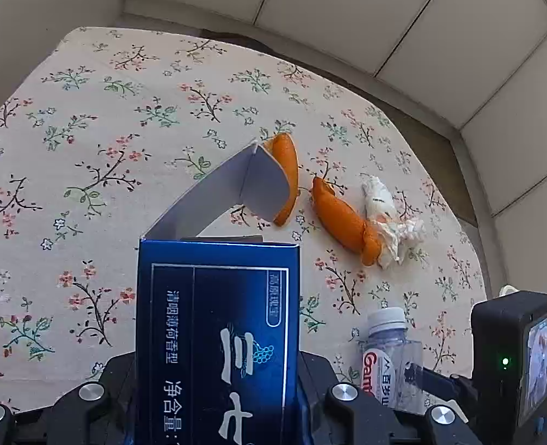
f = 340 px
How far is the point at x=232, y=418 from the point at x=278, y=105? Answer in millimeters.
333 millimeters

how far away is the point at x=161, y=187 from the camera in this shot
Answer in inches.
10.1 inches

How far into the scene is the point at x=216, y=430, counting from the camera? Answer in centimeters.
7.5 centimeters

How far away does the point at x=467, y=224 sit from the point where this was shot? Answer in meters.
0.933 meters

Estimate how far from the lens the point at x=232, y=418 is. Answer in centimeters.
7.7 centimeters

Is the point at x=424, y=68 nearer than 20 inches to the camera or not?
No

